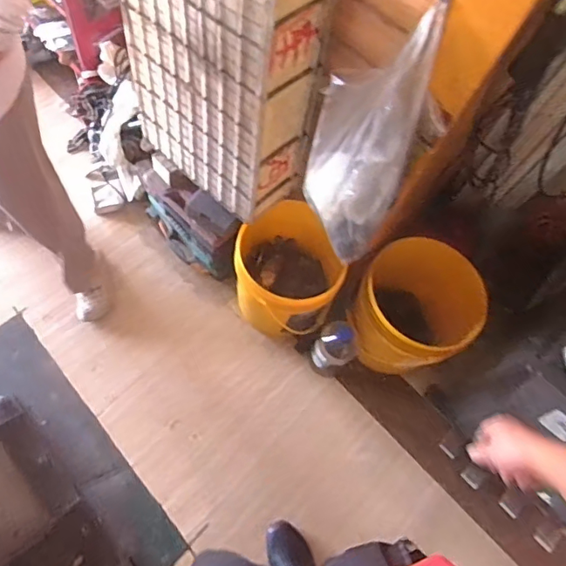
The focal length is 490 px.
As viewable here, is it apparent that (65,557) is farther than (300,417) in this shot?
No

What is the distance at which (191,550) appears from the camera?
125.4 cm

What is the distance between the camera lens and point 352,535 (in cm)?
132.6

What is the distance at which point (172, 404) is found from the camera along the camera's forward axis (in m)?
1.39

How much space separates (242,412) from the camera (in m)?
1.40

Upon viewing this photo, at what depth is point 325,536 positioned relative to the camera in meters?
1.31

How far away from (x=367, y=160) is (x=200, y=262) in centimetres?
79.6

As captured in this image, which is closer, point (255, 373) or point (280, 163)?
point (280, 163)

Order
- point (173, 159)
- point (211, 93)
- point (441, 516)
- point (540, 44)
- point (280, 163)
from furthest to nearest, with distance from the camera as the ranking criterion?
point (441, 516) → point (173, 159) → point (280, 163) → point (211, 93) → point (540, 44)

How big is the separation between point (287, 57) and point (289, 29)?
0.06 m

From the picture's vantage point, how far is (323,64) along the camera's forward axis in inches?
34.76

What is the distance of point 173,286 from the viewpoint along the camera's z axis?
149.3 centimetres

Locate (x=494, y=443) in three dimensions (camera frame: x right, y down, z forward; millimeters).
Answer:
(268, 196, 709)

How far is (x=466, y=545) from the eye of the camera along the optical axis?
4.404 feet

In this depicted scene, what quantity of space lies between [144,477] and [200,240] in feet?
1.97

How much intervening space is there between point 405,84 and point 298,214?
71.0cm

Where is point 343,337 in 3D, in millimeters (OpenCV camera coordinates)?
(140, 120, 1264)

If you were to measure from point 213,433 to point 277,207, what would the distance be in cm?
62.4

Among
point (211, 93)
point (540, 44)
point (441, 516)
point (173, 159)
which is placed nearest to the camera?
point (540, 44)

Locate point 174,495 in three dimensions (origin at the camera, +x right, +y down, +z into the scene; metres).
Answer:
(-0.274, 0.502, 1.300)

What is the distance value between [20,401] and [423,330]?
1.15 metres

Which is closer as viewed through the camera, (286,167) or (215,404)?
(286,167)

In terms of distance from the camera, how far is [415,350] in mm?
1223
